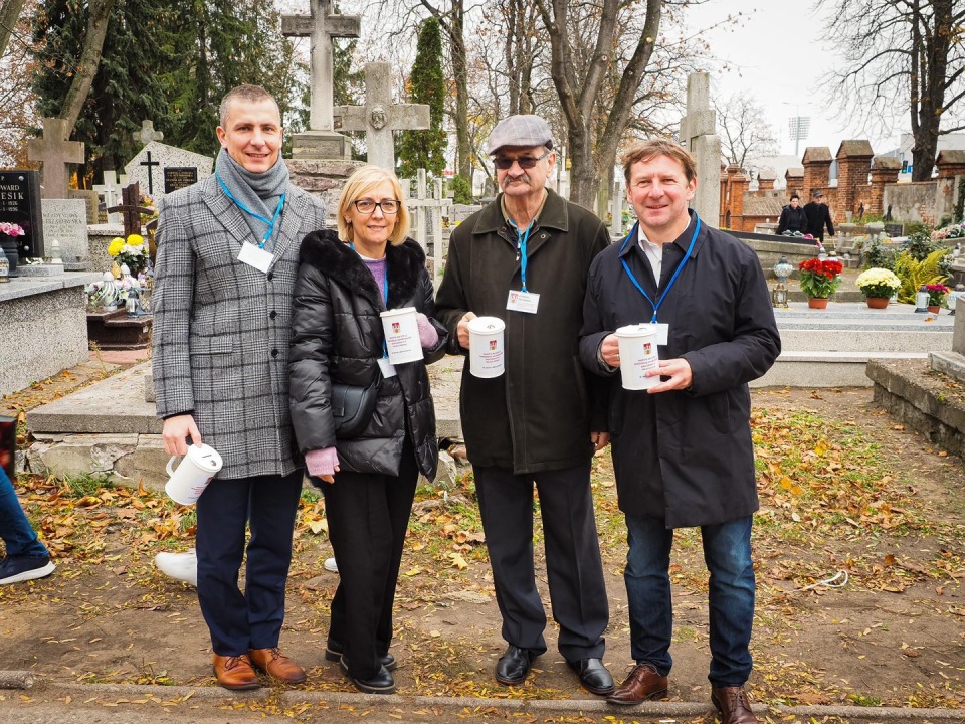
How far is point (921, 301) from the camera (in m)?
10.266
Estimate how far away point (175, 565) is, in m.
4.031
